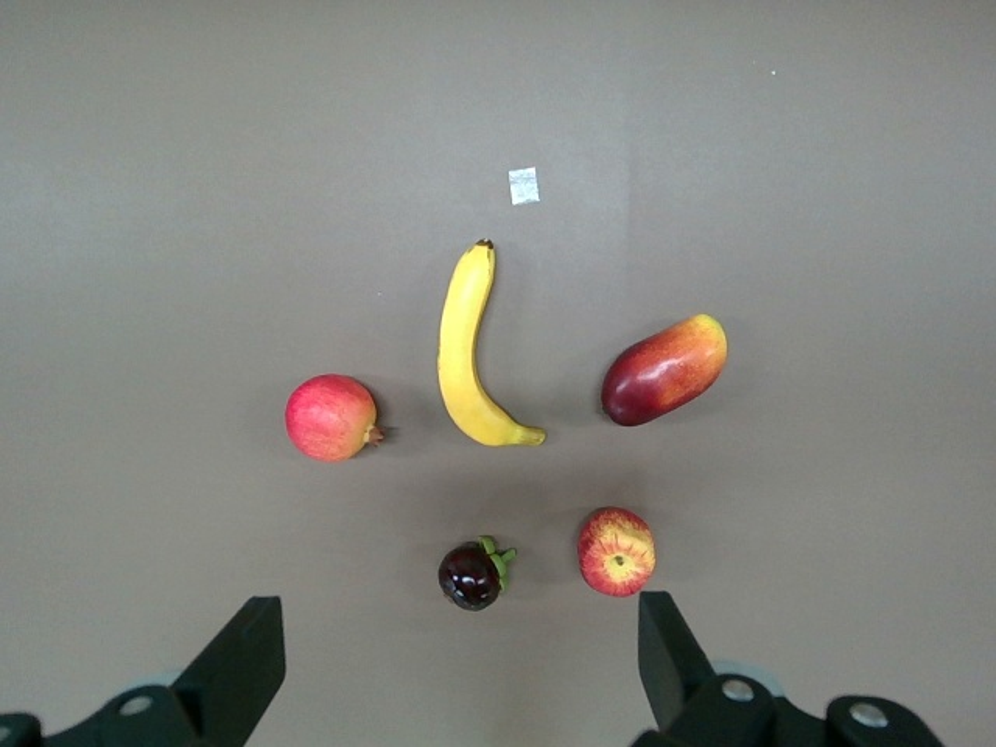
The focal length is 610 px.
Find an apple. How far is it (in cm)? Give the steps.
Location: (617, 559)
Endpoints: (616, 508), (616, 595)
Size in pixels = 595 - 508 = 87 px
True size ~ 7.5 cm
Distance from the camera = focal length * true size / size in pixels = 610 * 7.5 / 87 = 52.6 cm
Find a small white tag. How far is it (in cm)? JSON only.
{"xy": [523, 187], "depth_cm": 53.1}
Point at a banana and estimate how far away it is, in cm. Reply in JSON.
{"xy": [475, 413], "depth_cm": 54.0}
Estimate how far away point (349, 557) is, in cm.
60.7
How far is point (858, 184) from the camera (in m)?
0.51
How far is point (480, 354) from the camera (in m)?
0.56
